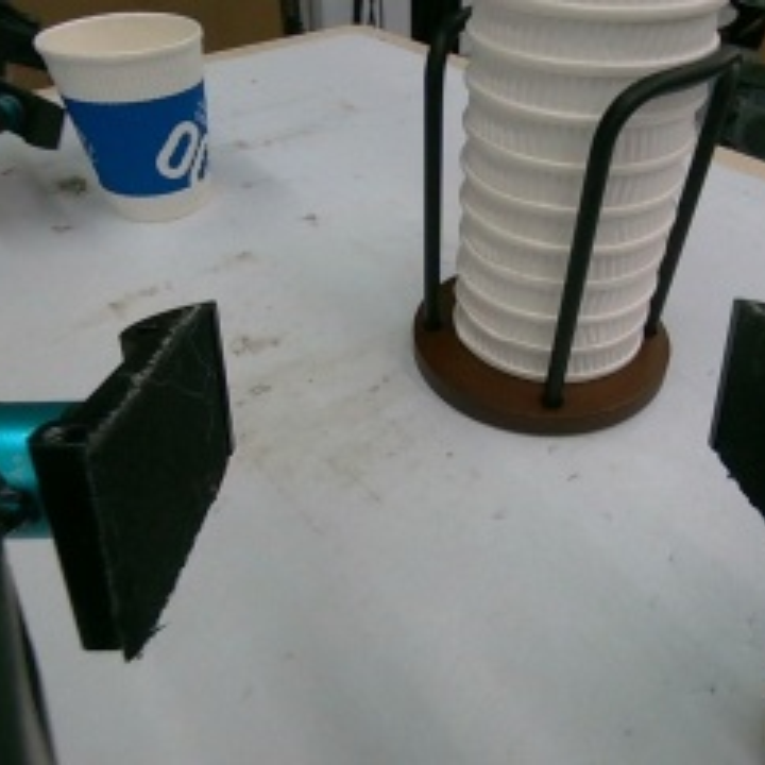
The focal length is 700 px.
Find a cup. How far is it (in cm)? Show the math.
Pixel: (116, 103)
Edge pixels: (71, 116), (205, 116)
Span in pixels = 205 - 71 = 134 px
Actual span ~ 6.5 cm
Depth = focal length * actual span / span in pixels = 700 * 6.5 / 134 = 34.0 cm
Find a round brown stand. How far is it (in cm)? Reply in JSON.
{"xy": [495, 396], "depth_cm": 26.1}
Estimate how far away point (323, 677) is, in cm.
19.1
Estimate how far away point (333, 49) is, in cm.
64.1
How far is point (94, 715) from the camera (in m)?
0.182
